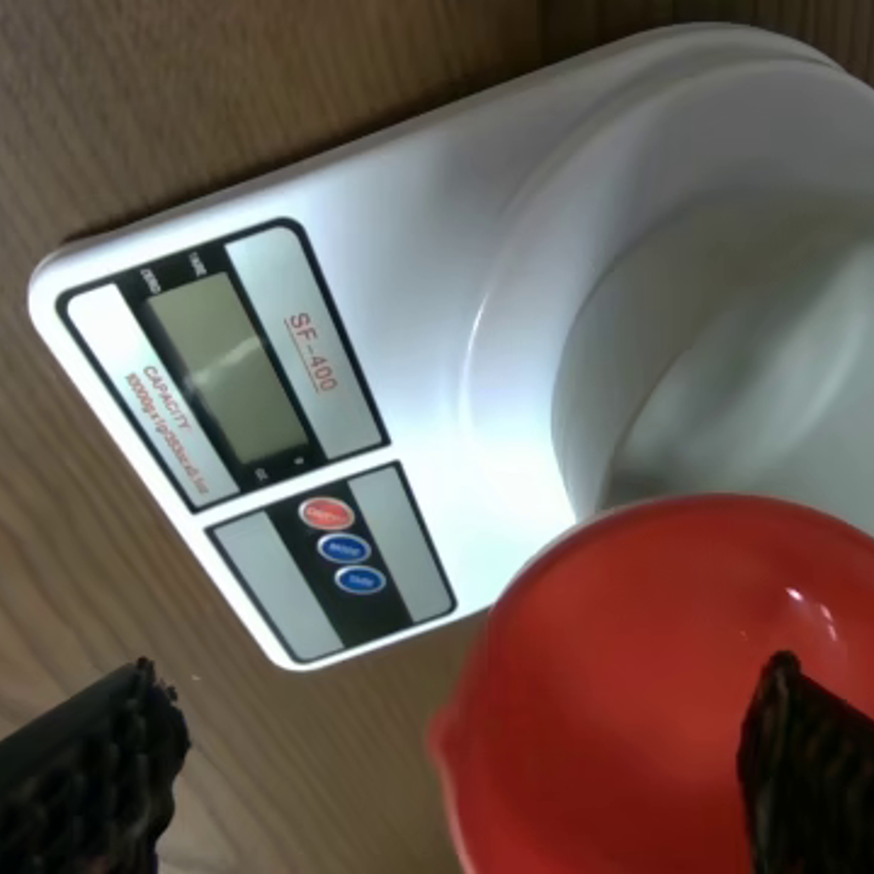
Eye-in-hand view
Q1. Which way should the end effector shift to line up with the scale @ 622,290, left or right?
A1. right

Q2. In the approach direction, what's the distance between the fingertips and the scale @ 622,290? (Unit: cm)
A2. 10 cm

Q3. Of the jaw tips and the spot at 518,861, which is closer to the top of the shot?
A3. the jaw tips

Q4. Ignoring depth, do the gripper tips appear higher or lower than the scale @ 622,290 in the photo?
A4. lower

